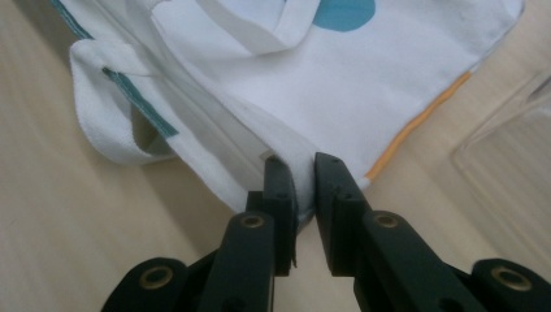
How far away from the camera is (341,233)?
0.074m

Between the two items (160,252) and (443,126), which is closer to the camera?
(160,252)

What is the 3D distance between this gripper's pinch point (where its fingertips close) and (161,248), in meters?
0.080

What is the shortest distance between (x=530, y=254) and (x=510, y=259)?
0.056 feet

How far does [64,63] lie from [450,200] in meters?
0.251

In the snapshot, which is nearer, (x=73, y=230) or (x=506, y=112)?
(x=73, y=230)

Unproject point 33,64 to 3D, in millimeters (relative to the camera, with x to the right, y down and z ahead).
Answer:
(-140, -53, 163)

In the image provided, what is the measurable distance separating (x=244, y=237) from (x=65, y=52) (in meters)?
0.178

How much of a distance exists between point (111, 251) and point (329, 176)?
114 millimetres

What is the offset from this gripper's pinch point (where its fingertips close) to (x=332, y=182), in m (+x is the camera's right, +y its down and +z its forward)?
(0.008, 0.001, -0.028)

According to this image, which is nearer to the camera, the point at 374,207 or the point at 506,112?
the point at 374,207

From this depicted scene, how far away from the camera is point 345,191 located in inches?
3.07

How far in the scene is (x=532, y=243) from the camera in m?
0.179

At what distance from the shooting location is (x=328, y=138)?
0.166 metres

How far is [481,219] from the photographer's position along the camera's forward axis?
0.179m

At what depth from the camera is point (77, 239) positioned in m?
0.134

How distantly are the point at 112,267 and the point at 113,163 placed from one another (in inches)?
2.07

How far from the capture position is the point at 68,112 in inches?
6.11

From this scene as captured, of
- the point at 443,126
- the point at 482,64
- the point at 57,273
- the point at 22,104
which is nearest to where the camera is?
the point at 57,273

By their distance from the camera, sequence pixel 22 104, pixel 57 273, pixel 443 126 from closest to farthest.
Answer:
1. pixel 57 273
2. pixel 22 104
3. pixel 443 126

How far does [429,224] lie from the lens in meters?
0.170

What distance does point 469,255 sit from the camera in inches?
6.61

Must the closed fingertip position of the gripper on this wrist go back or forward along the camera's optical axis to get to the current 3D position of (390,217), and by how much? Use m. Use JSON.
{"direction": "back", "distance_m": 0.042}

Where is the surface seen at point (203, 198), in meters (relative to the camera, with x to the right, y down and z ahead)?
(-0.038, 0.023, 0.152)

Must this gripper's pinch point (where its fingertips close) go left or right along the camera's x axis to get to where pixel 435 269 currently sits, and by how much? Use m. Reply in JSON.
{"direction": "right", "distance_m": 0.022}

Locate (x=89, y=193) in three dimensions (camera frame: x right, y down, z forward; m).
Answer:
(-0.094, 0.019, 0.143)

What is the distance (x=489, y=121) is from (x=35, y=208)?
0.292 m
